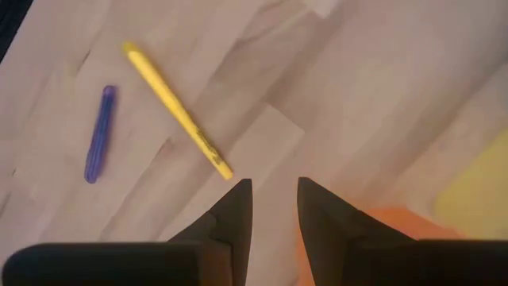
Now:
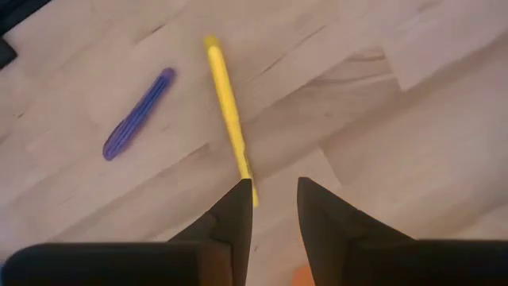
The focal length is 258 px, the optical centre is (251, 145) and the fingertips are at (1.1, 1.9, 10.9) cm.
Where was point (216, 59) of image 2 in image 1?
[139, 61]
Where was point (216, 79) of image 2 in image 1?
[146, 78]
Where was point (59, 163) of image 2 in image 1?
[57, 200]
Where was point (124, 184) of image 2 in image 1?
[114, 199]
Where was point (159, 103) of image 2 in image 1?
[114, 116]
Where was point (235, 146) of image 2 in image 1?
[188, 131]
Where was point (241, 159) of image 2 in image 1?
[198, 140]
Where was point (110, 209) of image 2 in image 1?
[115, 222]
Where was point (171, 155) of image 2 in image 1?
[142, 158]
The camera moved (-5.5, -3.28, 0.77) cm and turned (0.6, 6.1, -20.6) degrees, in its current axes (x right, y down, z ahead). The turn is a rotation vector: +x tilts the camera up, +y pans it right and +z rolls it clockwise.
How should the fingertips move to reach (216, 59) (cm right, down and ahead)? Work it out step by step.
In image 1: (139, 61)
Lens distortion: small
Without the rotation = (139, 61) rotated by (-0.6, -6.1, 20.6) degrees = (145, 20)
Parallax in x = 145 - 216 = -71 px
Pixels from centre = 145 - 251 = -106 px
Depth = (focal length * move right - pixels from centre * move ahead) / parallax = (258 * (-5.5) - (-106) * 0.77) / (-71) = (-1419 - (-81.62)) / (-71) = -1337.38 / (-71) = 18.8 cm
Right of the camera = (x - centre x) * depth / focal length = (216 - 251) * 18.8 / 258 = -2.6 cm
Down from the camera = (y - centre y) * depth / focal length = (59 - 145) * 18.8 / 258 = -6.3 cm
Offset = (right, down, depth) - fingertips = (-2.6, -6.3, 18.8) - (1.1, 1.9, 10.9) = (-3.7, -8.2, 7.9) cm
Between the fingers? no
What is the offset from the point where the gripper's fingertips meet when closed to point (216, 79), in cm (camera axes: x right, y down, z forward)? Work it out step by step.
In image 1: (146, 78)
Lens distortion: small
Without the rotation = (146, 78) rotated by (-0.6, -6.1, 20.6) degrees = (145, 39)
Parallax in x = 145 - 216 = -71 px
Pixels from centre = 145 - 251 = -106 px
Depth = (focal length * move right - pixels from centre * move ahead) / parallax = (258 * (-5.5) - (-106) * 0.77) / (-71) = (-1419 - (-81.62)) / (-71) = -1337.38 / (-71) = 18.8 cm
Right of the camera = (x - centre x) * depth / focal length = (216 - 251) * 18.8 / 258 = -2.6 cm
Down from the camera = (y - centre y) * depth / focal length = (79 - 145) * 18.8 / 258 = -4.8 cm
Offset = (right, down, depth) - fingertips = (-2.6, -4.8, 18.8) - (1.1, 1.9, 10.9) = (-3.7, -6.7, 7.9) cm
Between the fingers? no
